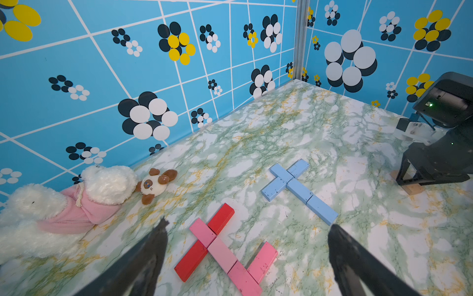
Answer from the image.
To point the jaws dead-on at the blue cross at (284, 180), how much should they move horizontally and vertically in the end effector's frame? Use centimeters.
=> right by 10.7 cm, down by 19.8 cm
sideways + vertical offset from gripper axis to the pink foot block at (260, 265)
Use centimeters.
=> right by 3.0 cm, down by 25.1 cm
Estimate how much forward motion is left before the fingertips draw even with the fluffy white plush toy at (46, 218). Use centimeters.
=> 15.0 cm
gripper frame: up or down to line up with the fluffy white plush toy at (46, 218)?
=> down
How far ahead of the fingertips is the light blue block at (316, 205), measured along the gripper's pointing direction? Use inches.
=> 8.4 in
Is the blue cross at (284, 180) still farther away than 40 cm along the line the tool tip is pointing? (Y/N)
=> N
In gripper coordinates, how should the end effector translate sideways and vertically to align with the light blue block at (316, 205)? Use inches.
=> right by 6.5 in, down by 8.3 in
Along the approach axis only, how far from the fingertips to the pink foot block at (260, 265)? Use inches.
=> 4.5 in
